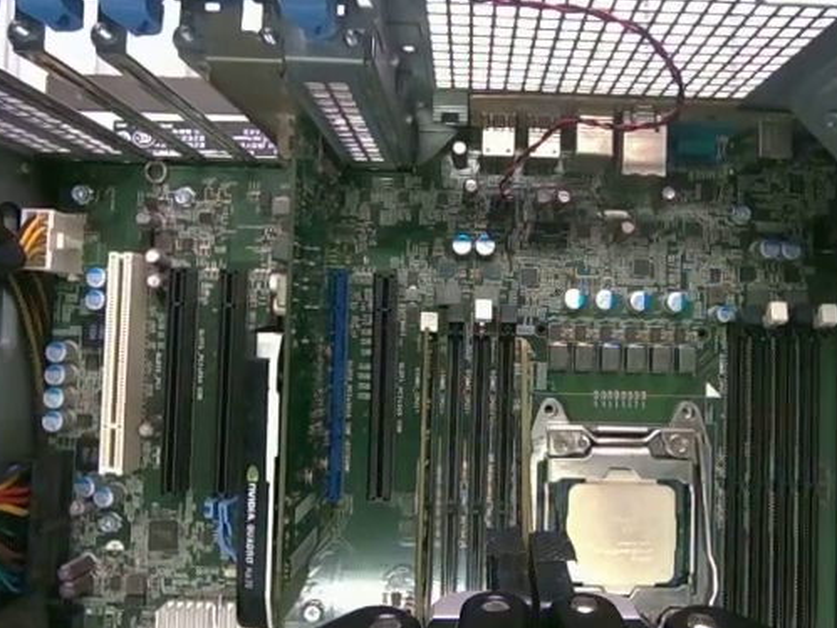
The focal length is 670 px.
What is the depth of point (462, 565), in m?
0.26
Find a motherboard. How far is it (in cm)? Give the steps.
Pixel: (391, 370)
Edge pixels: (49, 432), (835, 363)
Span in pixels = sqrt((835 - 49)^2 + (432 - 363)^2) = 789 px
Real span: about 31.7 cm
Depth = focal length * real span / span in pixels = 670 * 31.7 / 789 = 26.9 cm
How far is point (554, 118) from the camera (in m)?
0.26
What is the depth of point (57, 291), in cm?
26.7
